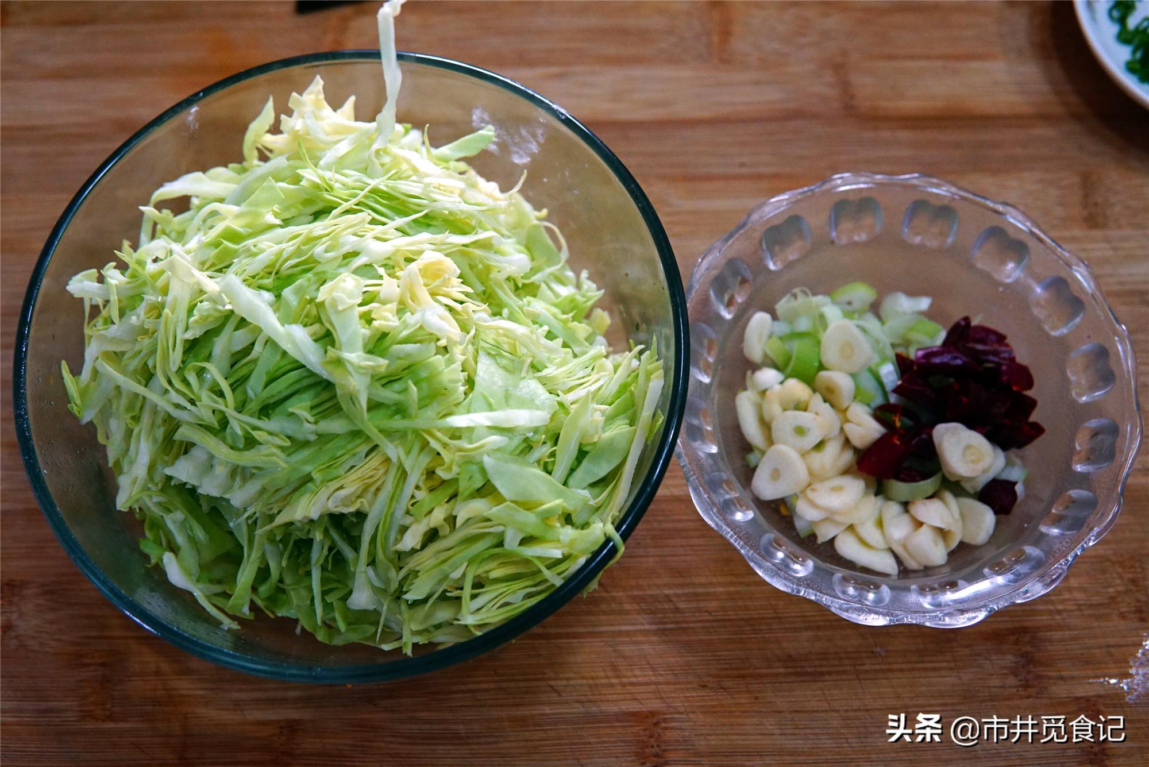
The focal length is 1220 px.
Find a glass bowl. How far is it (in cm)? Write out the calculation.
Position in the image: (216, 138)
Edge pixels: (41, 501), (611, 156)
Size in the image = √((611 − 41)² + (501 − 156)²) = 666 px
Real size ≈ 26.4 cm
Depth = focal length × real size ÷ size in the image = 1220 × 26.4 ÷ 666 = 48.4 cm
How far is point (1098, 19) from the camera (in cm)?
58.2
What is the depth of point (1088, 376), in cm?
51.5
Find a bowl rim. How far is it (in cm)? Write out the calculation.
Position in the image: (407, 660)
Edge pixels: (43, 513), (682, 293)
Size in the image = √((682 − 43)² + (513 − 293)²) = 676 px
Real size ≈ 24.3 cm
Depth = focal length × real size ÷ size in the image = 1220 × 24.3 ÷ 676 = 43.9 cm
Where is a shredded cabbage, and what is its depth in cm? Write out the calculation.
Position in the image: (361, 386)
Edge pixels: (117, 253), (618, 542)
Size in the image = √((618 − 117)² + (542 − 253)²) = 578 px
Real size ≈ 20.5 cm
Depth = focal length × real size ÷ size in the image = 1220 × 20.5 ÷ 578 = 43.3 cm
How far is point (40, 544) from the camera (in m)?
0.521
